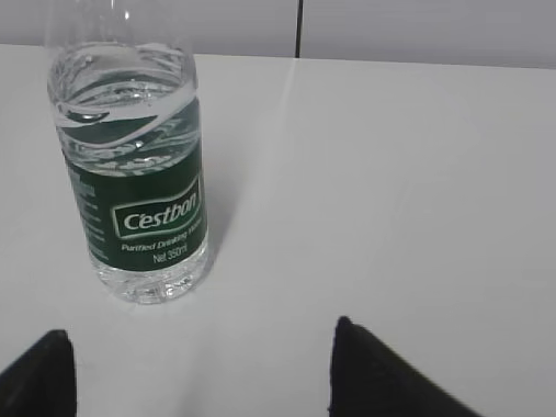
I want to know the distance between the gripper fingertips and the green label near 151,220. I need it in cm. 11.6
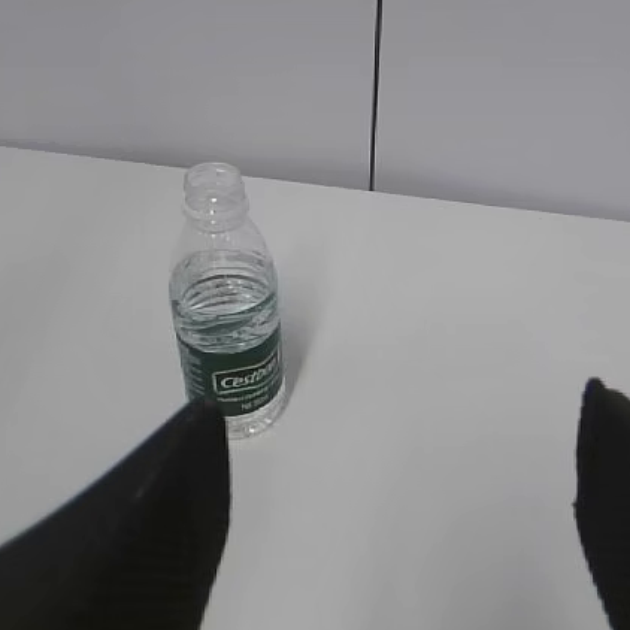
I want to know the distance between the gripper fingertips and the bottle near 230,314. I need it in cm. 29.8
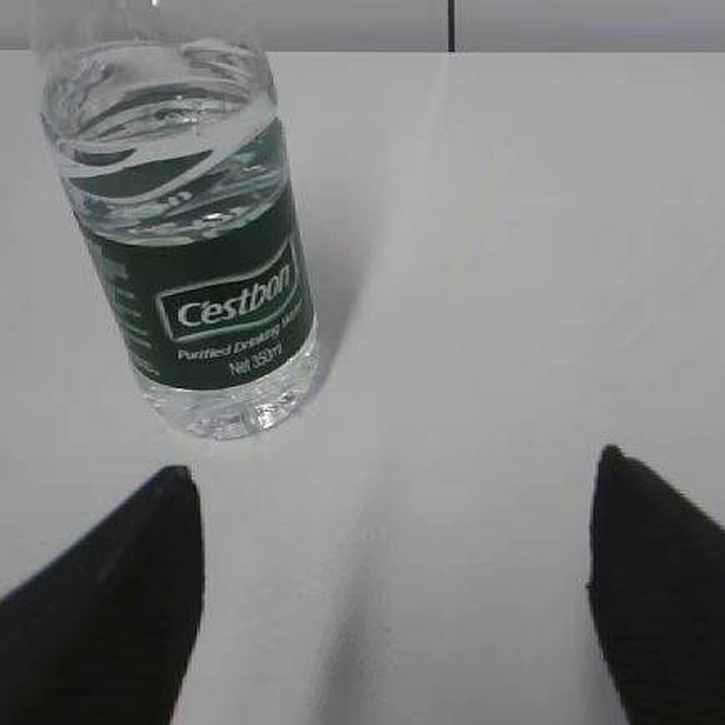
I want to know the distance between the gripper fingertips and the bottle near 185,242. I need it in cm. 11.7
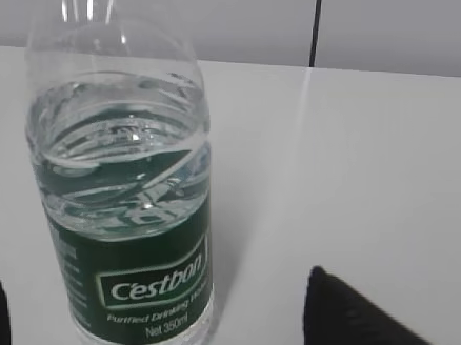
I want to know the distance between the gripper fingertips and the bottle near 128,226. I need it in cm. 4.5
